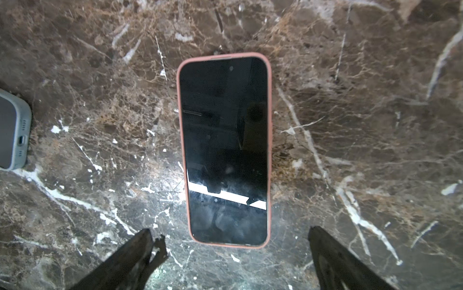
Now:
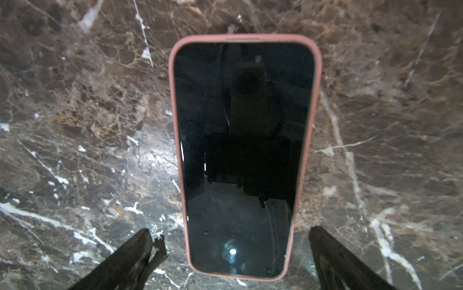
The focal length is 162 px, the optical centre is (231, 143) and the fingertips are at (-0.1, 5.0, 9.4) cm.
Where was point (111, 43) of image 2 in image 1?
[141, 68]
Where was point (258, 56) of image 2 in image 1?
[231, 66]
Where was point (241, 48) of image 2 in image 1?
[220, 63]
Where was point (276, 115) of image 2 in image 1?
[250, 106]
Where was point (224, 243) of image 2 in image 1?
[217, 211]
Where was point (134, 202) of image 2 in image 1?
[149, 183]
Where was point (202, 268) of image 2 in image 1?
[200, 238]
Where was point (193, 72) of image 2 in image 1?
[191, 81]
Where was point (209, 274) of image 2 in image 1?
[206, 244]
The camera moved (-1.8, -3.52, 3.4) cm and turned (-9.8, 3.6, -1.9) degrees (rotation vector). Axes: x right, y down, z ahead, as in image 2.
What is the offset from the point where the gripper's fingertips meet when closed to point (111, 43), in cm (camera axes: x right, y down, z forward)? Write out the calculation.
Same point in image 1: (141, 68)
Lens distortion: small, but non-square pixels can throw off triangulation
Depth by eye: about 9.1 cm
Right of the camera: about -6.8 cm
Down from the camera: about -5.2 cm
From the fingertips = (right, down, depth) - fingertips = (-6.8, -5.2, 9.1) - (-0.1, 5.0, 9.4) = (-6.7, -10.2, -0.3) cm
Between the fingers? no
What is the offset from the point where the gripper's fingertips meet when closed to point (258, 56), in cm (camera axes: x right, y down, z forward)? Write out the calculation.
Same point in image 1: (231, 66)
Lens distortion: small
Corrected for the turn = (231, 66) rotated by (9.8, -3.6, 1.9) degrees = (224, 28)
Parallax in x = 224 - 258 = -34 px
Pixels from centre = 224 - 231 = -7 px
Depth = (focal length * move right - pixels from centre * move ahead) / parallax = (162 * (-1.8) - (-7) * 3.4) / (-34) = (-291.6 - (-23.8)) / (-34) = -267.8 / (-34) = 7.9 cm
Right of the camera: about 1.3 cm
Down from the camera: about -4.0 cm
From the fingertips = (right, down, depth) - fingertips = (1.3, -4.0, 7.9) - (-0.1, 5.0, 9.4) = (1.4, -9.0, -1.5) cm
Between the fingers? no
